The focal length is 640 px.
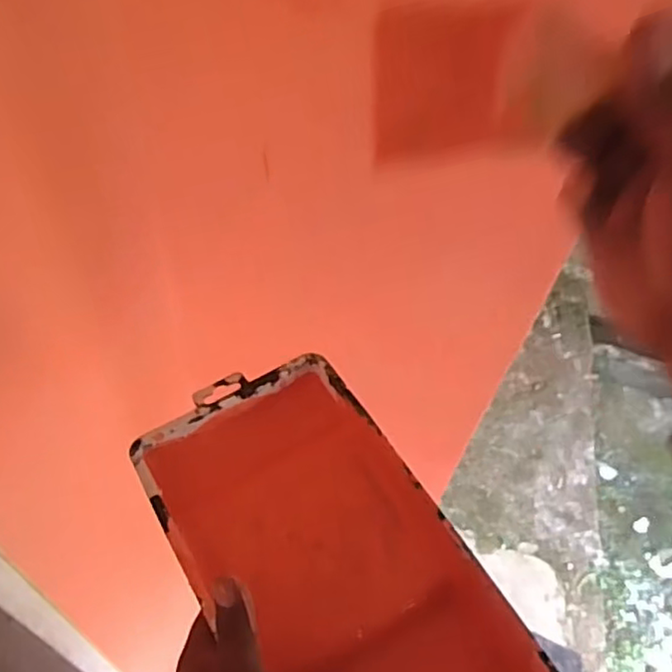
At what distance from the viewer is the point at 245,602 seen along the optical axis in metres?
0.32

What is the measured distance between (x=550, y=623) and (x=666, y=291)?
226.7 cm

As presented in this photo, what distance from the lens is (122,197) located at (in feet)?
2.11

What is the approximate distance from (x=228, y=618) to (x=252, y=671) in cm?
3.0

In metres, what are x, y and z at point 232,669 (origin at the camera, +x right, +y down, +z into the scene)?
(-0.054, 0.173, 0.308)

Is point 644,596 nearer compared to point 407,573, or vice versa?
point 407,573

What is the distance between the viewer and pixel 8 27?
476 mm

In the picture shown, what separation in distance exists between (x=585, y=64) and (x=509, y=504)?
2.40 meters

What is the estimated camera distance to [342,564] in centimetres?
40.1

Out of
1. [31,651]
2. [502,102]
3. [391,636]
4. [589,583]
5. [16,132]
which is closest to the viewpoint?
[502,102]

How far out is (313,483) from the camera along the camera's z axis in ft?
1.41

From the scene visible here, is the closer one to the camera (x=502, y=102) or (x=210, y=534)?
(x=502, y=102)

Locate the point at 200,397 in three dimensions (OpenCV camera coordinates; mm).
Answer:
(-98, 46, 444)

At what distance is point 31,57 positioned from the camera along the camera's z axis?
503 mm

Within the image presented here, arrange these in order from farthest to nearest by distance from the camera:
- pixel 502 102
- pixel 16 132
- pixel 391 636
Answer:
pixel 16 132, pixel 391 636, pixel 502 102

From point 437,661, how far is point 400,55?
0.33 metres

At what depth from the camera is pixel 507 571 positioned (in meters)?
2.28

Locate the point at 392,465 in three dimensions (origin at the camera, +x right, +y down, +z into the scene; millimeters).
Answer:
(34, 89, 426)

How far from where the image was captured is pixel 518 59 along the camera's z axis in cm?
29.9

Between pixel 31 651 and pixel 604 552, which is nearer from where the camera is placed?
pixel 31 651

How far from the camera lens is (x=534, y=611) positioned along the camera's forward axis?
7.329 feet

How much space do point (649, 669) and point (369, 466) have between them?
2266mm

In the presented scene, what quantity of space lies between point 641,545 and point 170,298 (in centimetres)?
227.0
